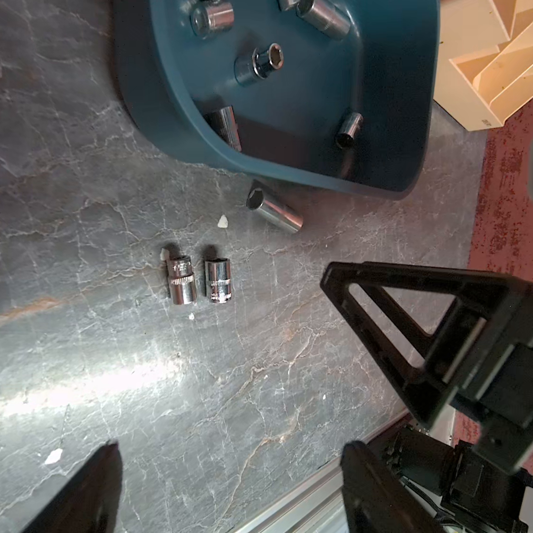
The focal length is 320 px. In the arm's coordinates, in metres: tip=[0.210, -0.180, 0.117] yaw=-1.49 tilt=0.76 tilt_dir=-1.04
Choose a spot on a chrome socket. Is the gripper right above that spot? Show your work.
Chrome socket: at (255, 64)
Where the gripper would land: (102, 349)
Offset right in the picture ≈ 0.094 m
Offset up in the picture ≈ 0.152 m
Picture right, in the arm's axes = (cos(yaw), sin(yaw)) = (cos(-1.49), sin(-1.49)) = (0.081, -0.997)
Picture up, in the arm's axes = (-sin(yaw), cos(yaw)) = (0.997, 0.081)
Move = offset right × picture right + offset up × picture up = 0.094 × (0.081, -0.997) + 0.152 × (0.997, 0.081) = (0.159, -0.081) m
Target = tip + move = (0.210, -0.180) + (0.159, -0.081) = (0.369, -0.261) m
Distance to move = √(0.159² + (-0.081)²) = 0.178 m
Lined up (within 0.02 m)? 0.178 ≥ 0.02, so no
